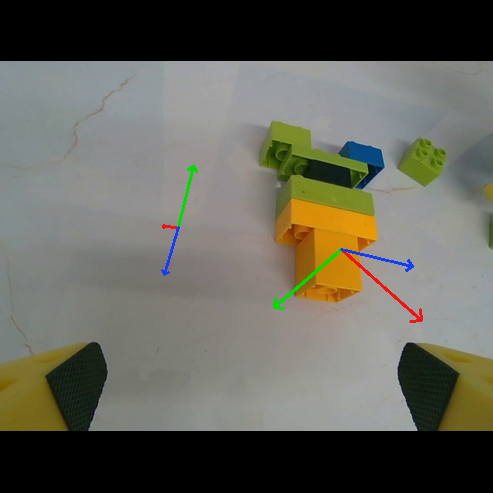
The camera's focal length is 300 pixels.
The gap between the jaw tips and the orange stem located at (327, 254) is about 4.3 in.
